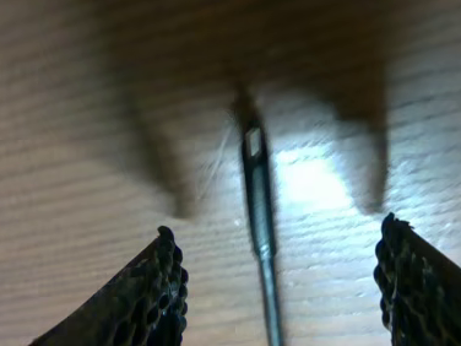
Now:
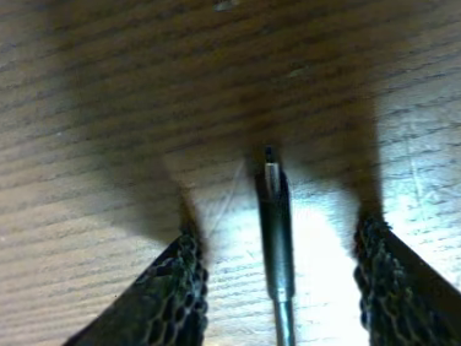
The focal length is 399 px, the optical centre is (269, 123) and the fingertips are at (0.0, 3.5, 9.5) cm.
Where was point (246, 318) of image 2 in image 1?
[236, 279]
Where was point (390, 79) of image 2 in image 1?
[365, 57]
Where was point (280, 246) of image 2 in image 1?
[260, 211]
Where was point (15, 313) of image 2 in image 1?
[26, 269]
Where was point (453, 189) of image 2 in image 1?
[425, 160]
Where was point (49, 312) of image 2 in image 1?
[56, 269]
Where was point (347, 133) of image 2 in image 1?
[324, 106]
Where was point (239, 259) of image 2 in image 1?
[228, 222]
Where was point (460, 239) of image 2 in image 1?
[433, 207]
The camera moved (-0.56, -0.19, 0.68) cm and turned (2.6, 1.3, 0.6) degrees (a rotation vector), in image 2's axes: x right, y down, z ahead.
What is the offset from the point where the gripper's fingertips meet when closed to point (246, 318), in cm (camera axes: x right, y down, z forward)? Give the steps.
Same point in image 1: (236, 279)
Lens distortion: small
Corrected for the turn = (236, 279) rotated by (-2.6, -1.3, -0.6) degrees = (228, 301)
Parallax in x = 228 - 246 = -18 px
Pixels from centre = 228 - 269 = -41 px
Depth = (focal length · move right - pixels from centre · move ahead) / parallax = (399 · (-0.56) - (-41) · 0.68) / (-18) = (-223.44 - (-27.88)) / (-18) = -195.56 / (-18) = 10.9 cm
Right of the camera = (x - centre x) · depth / focal length = (246 - 269) · 10.9 / 399 = -0.6 cm
Down from the camera = (y - centre y) · depth / focal length = (318 - 123) · 10.9 / 399 = 5.3 cm
From the fingertips = (right, down, depth) - fingertips = (-0.6, 5.3, 10.9) - (0.0, 3.5, 9.5) = (-0.6, 1.8, 1.4) cm
Between the fingers? no
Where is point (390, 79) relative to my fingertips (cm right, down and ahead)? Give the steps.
Same point in image 1: (365, 57)
Lens distortion: small
Corrected for the turn = (365, 57) rotated by (-2.6, -1.3, -0.6) degrees = (354, 75)
Parallax in x = 354 - 390 = -36 px
Pixels from centre = 354 - 269 = 85 px
Depth = (focal length · move right - pixels from centre · move ahead) / parallax = (399 · (-0.56) - 85 · 0.68) / (-36) = (-223.44 - 57.8) / (-36) = -281.24 / (-36) = 7.8 cm
Right of the camera = (x - centre x) · depth / focal length = (390 - 269) · 7.8 / 399 = 2.4 cm
Down from the camera = (y - centre y) · depth / focal length = (79 - 123) · 7.8 / 399 = -0.9 cm
From the fingertips = (right, down, depth) - fingertips = (2.4, -0.9, 7.8) - (0.0, 3.5, 9.5) = (2.4, -4.4, -1.7) cm
Between the fingers? no
